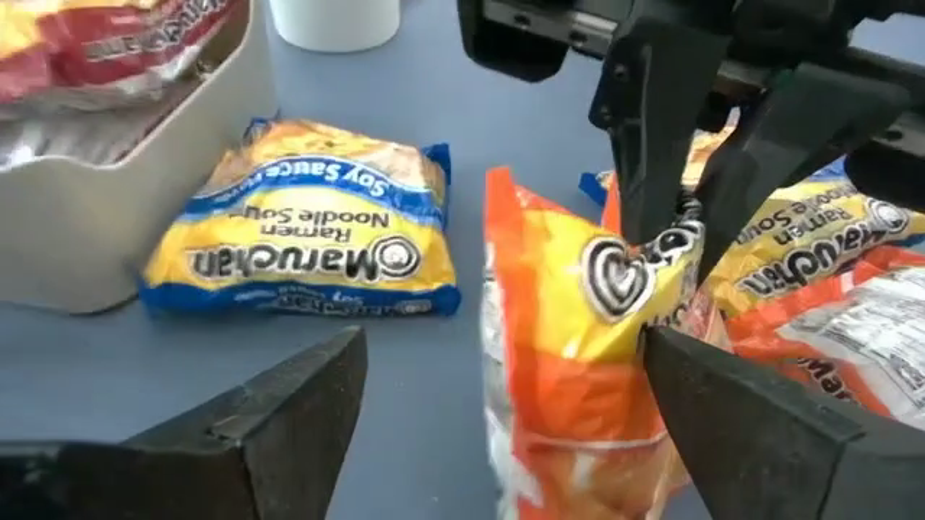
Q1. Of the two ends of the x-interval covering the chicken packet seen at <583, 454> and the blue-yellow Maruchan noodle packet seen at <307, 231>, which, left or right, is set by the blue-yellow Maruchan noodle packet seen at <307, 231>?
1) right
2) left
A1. 2) left

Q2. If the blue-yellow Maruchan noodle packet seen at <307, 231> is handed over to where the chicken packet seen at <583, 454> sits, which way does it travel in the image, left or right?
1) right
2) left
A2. 1) right

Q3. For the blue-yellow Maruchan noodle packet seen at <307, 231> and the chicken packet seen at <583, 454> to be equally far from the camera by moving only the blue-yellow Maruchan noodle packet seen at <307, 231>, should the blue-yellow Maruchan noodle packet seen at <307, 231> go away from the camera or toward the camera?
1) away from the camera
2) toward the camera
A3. 2) toward the camera

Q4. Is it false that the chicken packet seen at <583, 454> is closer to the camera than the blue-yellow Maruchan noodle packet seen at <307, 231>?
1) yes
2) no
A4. 2) no

